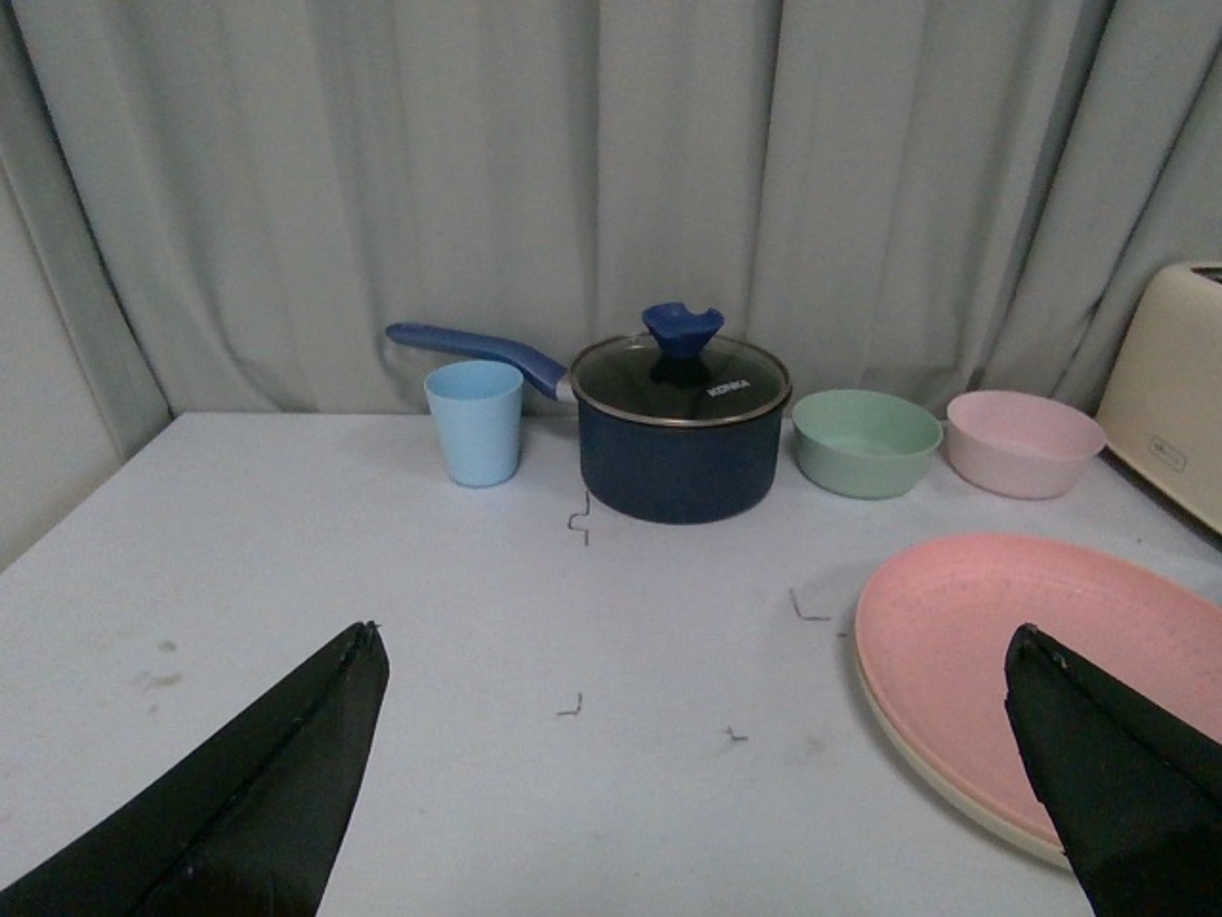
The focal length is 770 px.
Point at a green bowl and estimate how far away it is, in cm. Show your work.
Position in the image: (871, 463)
Endpoints: (797, 444), (938, 444)
Span in pixels = 938 - 797 = 141 px
True span: about 11.1 cm
Depth = focal length * true span / span in pixels = 770 * 11.1 / 141 = 60.6 cm
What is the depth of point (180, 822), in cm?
6.6
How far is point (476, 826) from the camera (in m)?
0.361
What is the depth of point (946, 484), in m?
0.625
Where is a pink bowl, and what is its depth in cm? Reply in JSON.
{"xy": [1041, 438], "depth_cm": 64.9}
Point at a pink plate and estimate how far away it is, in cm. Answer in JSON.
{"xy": [944, 606], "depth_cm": 48.0}
